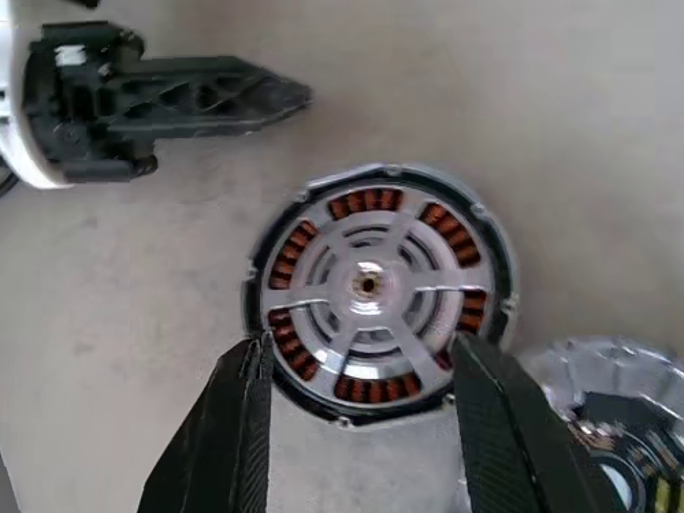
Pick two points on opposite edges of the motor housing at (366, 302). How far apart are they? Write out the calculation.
Actual size ≈ 9.0 cm
Opposite edges: (283, 392), (469, 193)
Size in the image = √((469 − 283)² + (392 − 193)²) = 272 px
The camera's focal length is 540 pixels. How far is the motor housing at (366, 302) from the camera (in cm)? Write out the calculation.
Depth = focal length × actual size ÷ size in the image = 540 × 9.0 ÷ 272 = 17.9 cm
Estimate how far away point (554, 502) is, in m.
0.062
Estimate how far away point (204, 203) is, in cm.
24.8
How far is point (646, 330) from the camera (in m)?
0.173
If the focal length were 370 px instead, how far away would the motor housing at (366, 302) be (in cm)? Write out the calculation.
Depth = focal length × actual size ÷ size in the image = 370 × 9.0 ÷ 272 = 12.2 cm
